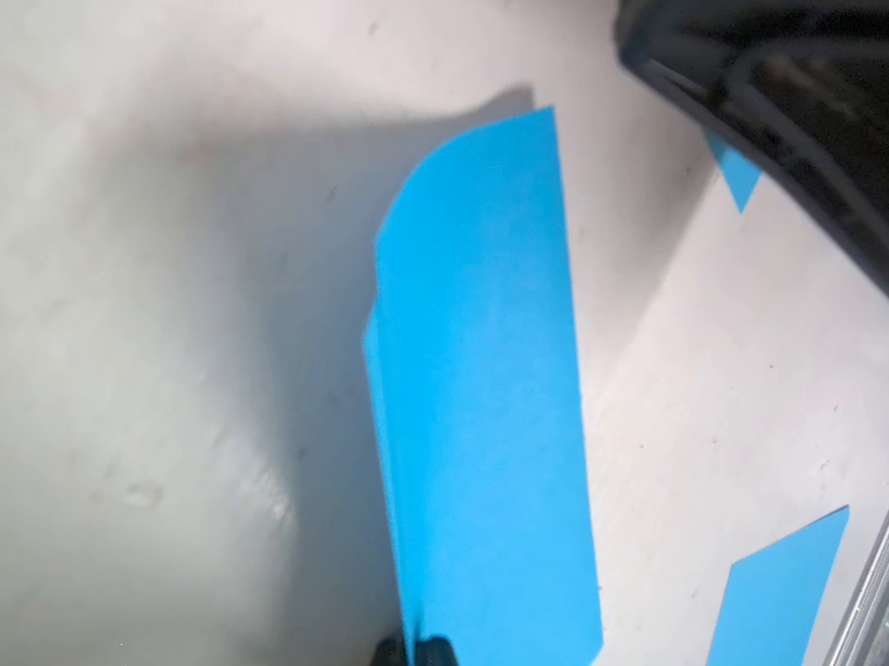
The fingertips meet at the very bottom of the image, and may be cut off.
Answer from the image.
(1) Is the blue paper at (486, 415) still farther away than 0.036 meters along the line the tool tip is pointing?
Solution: No.
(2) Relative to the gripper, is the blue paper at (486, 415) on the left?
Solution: No.
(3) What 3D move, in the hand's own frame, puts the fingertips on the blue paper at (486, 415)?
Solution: Right: 0.011 meters; up: 0.036 meters; forward: 0.016 meters.
